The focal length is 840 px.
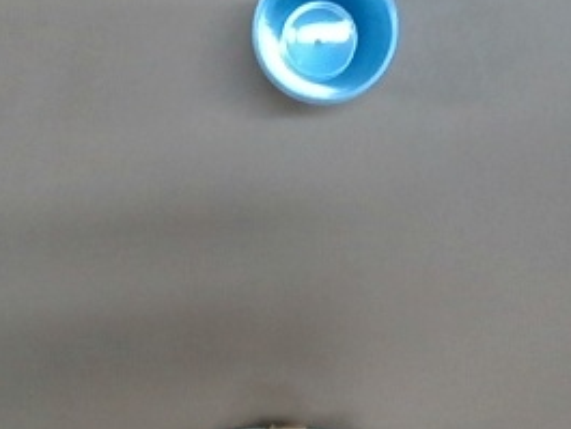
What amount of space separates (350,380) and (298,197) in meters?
0.141

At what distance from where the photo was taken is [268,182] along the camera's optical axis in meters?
0.594

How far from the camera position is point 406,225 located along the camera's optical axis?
0.598m

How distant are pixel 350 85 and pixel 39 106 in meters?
0.223

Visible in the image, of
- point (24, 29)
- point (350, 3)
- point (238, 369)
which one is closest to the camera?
point (350, 3)

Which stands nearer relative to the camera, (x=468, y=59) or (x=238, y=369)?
(x=468, y=59)

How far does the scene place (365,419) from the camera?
62.2cm

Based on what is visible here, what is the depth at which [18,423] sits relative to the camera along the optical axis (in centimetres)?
62.4

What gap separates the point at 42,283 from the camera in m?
0.607

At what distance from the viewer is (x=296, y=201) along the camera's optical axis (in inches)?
23.48

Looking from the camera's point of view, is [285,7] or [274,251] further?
[274,251]

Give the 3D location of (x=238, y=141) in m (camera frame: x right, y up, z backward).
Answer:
(-0.033, 0.052, -0.590)

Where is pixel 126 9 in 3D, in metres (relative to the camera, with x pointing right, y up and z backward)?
(-0.110, 0.142, -0.577)

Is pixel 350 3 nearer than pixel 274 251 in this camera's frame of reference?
Yes

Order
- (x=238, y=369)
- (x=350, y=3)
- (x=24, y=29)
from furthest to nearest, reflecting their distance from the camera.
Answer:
(x=238, y=369) → (x=24, y=29) → (x=350, y=3)

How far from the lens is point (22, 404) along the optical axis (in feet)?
2.041

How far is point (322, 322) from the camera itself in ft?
2.002

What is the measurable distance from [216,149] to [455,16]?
0.630 feet

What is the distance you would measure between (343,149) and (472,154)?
0.302 ft

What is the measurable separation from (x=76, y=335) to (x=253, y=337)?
0.421 ft

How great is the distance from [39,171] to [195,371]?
18.3cm

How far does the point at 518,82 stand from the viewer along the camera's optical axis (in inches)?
22.88

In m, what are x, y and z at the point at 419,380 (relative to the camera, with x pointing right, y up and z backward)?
(0.099, -0.122, -0.616)
